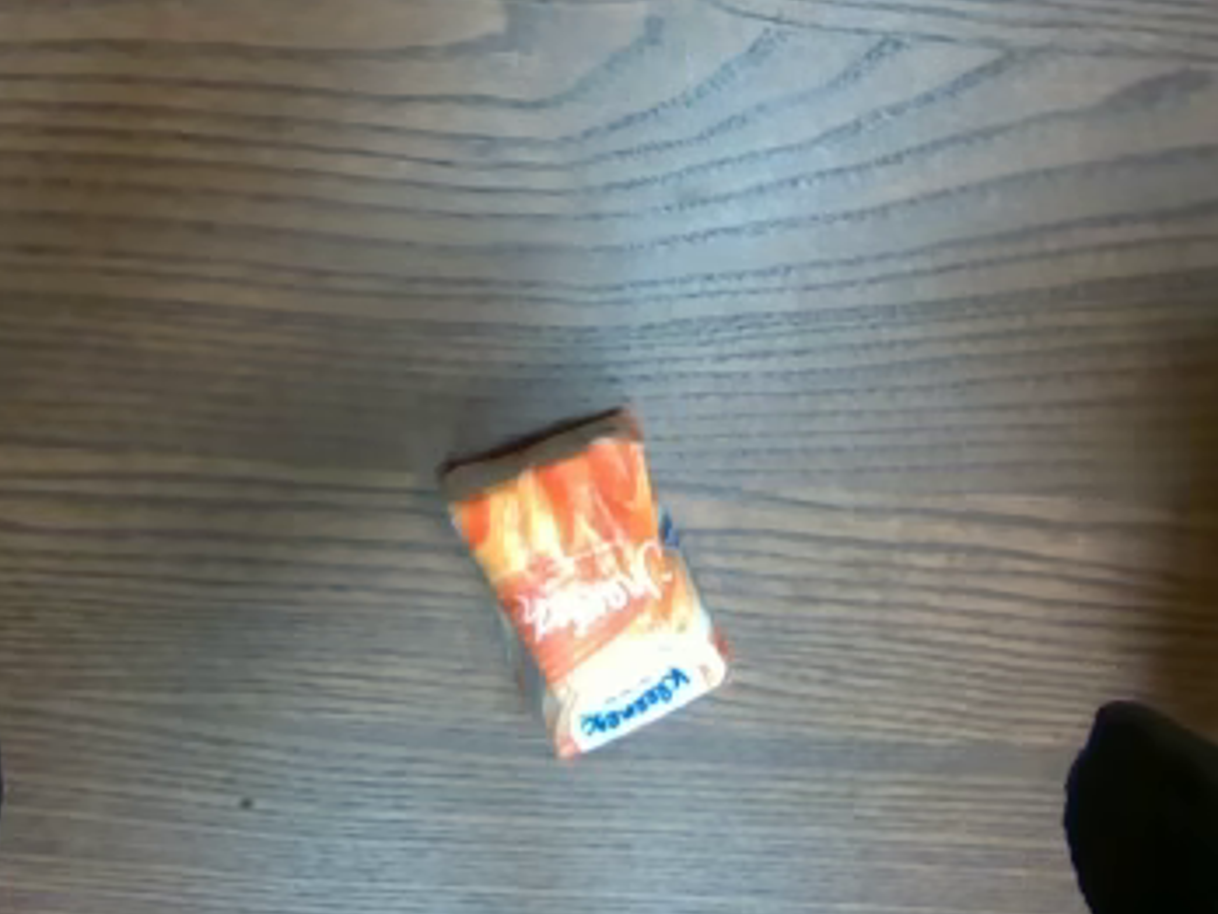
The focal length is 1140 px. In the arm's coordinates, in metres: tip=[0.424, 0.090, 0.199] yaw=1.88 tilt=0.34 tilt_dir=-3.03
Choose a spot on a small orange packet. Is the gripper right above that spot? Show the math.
Small orange packet: pixel (554, 502)
Spot straight below the gripper: (465, 383)
Gap right in the image ≈ 0.022 m
Gap up in the image ≈ -0.024 m
Image right, in the arm's axes = (cos(yaw), sin(yaw)) = (cos(1.88), sin(1.88)) = (-0.304, 0.953)
Image up, in the arm's axes = (-sin(yaw), cos(yaw)) = (-0.953, -0.304)
Move = gap right * image right + gap up * image up = 0.022 * (-0.304, 0.953) + (-0.024) * (-0.953, -0.304) = (0.016, 0.028) m
Target = tip + move = (0.424, 0.090) + (0.016, 0.028) = (0.440, 0.118) m
Length of the move = sqrt(0.016^2 + 0.028^2) = 0.032 m
Lined up (within 0.02 m)? 0.032 >= 0.02, so no
